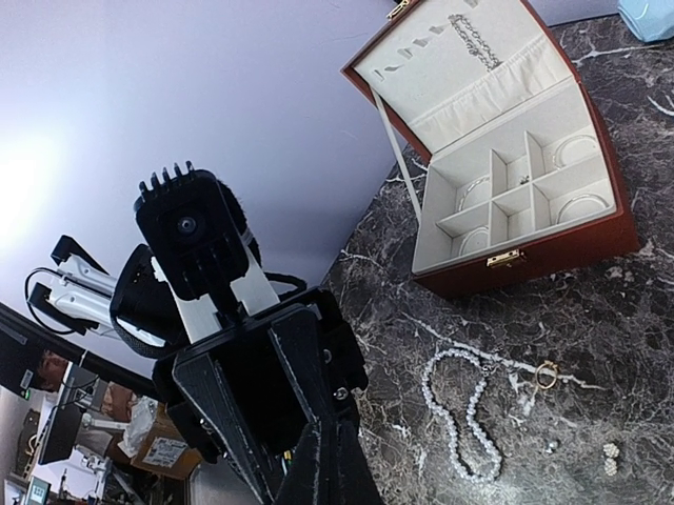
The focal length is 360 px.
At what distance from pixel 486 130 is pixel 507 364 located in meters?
0.264

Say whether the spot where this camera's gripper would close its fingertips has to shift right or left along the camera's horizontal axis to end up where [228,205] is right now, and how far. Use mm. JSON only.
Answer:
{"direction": "left", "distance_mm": 41}

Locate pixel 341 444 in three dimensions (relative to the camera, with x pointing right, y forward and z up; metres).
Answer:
(0.004, 0.078, -0.046)

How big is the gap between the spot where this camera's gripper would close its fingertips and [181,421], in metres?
0.095

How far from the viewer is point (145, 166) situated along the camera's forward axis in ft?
1.953

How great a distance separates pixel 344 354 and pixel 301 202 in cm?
54.6

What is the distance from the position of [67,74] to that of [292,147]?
1.539 ft

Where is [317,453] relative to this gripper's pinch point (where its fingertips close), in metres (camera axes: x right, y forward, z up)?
(-0.003, -0.019, 0.006)

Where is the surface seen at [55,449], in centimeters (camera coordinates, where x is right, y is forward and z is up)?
(-74.9, 69.5, -54.2)

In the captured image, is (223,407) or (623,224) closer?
(223,407)

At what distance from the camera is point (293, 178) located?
0.686 metres

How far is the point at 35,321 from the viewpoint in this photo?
1.906 feet

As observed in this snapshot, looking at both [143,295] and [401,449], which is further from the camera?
[401,449]

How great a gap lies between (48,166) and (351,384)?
68.2 cm

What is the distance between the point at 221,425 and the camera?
116 millimetres

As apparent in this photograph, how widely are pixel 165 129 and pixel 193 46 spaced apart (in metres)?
0.165

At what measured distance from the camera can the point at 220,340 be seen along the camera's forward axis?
158 mm

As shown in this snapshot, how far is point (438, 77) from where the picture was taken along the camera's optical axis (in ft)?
1.244

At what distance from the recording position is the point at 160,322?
219 millimetres

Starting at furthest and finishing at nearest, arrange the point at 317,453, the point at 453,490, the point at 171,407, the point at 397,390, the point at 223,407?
the point at 397,390, the point at 453,490, the point at 171,407, the point at 223,407, the point at 317,453

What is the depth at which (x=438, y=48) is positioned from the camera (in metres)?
0.352

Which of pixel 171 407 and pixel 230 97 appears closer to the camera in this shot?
pixel 171 407

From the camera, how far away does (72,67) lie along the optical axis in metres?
0.492

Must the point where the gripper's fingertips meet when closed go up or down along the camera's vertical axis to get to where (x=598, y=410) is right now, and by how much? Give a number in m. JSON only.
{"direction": "down", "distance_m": 0.066}

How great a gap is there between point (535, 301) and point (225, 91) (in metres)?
0.599

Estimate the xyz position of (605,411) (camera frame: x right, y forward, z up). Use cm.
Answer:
(20.7, 19.5, -11.8)

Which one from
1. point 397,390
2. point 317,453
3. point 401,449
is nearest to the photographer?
point 317,453
